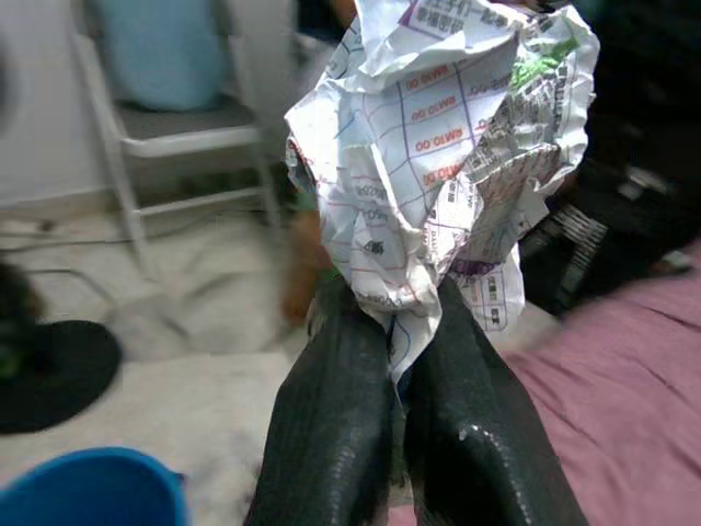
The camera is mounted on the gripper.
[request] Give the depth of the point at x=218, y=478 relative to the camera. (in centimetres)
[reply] Approx. 84 cm.
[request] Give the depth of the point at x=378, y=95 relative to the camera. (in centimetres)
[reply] Approx. 7 cm.
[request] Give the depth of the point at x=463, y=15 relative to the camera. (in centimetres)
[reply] Approx. 6 cm.
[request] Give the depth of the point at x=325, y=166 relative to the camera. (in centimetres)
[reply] Approx. 7 cm.
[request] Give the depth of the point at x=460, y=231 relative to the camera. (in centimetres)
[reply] Approx. 7 cm.
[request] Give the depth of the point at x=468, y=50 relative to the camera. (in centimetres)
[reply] Approx. 6 cm.
